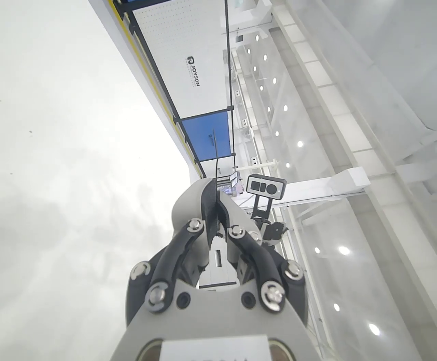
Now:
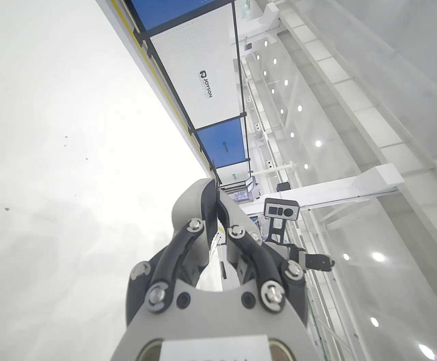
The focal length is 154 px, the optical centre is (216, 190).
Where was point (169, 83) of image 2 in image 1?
[153, 66]
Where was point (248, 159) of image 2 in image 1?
[233, 154]
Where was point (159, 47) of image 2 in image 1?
[143, 23]
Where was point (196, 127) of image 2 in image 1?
[181, 116]
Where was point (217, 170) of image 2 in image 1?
[202, 163]
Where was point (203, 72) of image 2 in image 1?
[191, 58]
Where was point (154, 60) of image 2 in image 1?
[137, 37]
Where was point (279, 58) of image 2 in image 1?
[269, 55]
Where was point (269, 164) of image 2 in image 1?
[254, 160]
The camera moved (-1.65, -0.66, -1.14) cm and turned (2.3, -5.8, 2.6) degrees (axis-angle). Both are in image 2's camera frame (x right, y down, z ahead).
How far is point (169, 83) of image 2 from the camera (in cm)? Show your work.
In image 1: (153, 66)
Lens distortion: small
With the camera's turn undone = (153, 66) rotated by (-2.3, 5.8, -2.6) degrees = (167, 82)
Shift in x = 167 - 169 = -2 px, too small to triangulate
Estimated depth ≈ 201.8 cm
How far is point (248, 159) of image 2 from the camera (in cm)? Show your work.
In image 1: (233, 154)
Lens distortion: small
With the camera's turn undone = (233, 154) rotated by (-2.3, 5.8, -2.6) degrees = (247, 159)
Shift in x = 247 - 248 = -1 px, too small to triangulate
Estimated depth ≈ 341.8 cm
